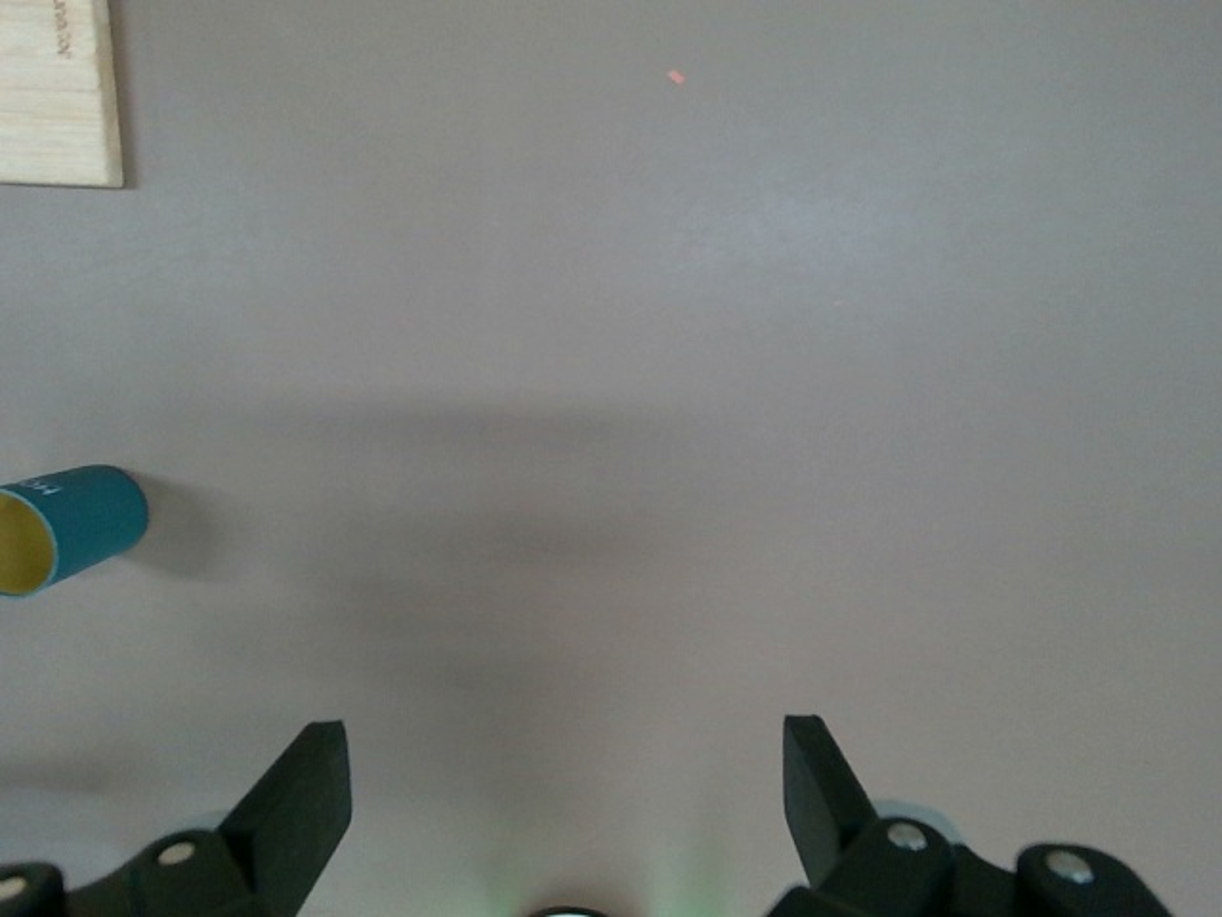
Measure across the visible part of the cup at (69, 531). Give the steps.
Physical size ≈ 7.6 cm
Opposite edges: (56, 474), (80, 573)
Size in the image = √((80 - 56)² + (573 - 474)²) = 102 px
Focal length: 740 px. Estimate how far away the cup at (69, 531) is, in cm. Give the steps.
Distance from the camera = focal length · physical size / size in the image = 740 · 7.6 / 102 = 55.1 cm
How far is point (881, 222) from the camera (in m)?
0.521
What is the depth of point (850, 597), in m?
0.583
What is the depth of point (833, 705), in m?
0.604
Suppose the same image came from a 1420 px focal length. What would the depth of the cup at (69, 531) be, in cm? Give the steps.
Distance from the camera = focal length · physical size / size in the image = 1420 · 7.6 / 102 = 105.8 cm
